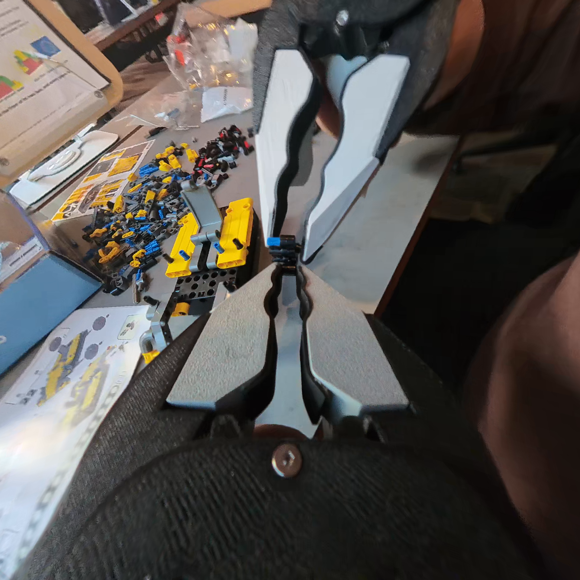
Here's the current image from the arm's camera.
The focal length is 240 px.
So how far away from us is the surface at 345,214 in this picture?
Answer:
Roughly 0.135 meters
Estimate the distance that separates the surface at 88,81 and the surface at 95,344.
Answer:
Roughly 0.495 meters
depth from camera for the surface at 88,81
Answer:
Roughly 0.426 meters
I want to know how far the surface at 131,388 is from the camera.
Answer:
Roughly 0.068 meters
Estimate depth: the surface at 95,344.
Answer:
Roughly 0.223 meters
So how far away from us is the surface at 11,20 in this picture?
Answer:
Roughly 0.376 meters
